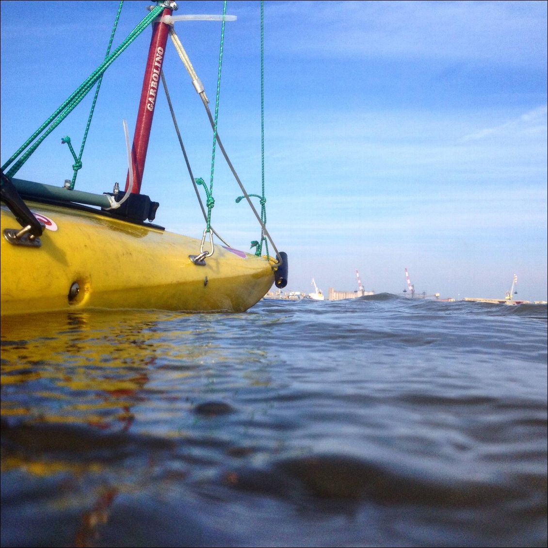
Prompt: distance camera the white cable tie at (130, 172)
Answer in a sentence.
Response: Looking through the camera, the white cable tie at (130, 172) is about 163.7 cm away.

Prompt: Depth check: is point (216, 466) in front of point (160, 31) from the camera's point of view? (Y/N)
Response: Y

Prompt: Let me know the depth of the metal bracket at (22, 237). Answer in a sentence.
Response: From where the picture was taken, the metal bracket at (22, 237) is about 133.8 cm away.

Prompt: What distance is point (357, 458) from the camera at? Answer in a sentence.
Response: The camera's distance to point (357, 458) comes out to 88.8 cm.

